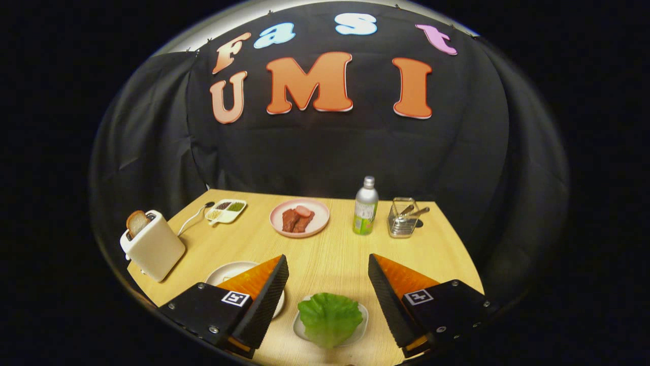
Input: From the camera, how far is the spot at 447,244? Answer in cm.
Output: 39.4cm
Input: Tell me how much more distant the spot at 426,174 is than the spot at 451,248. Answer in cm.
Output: 23.7cm
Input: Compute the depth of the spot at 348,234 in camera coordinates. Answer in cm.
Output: 48.6cm
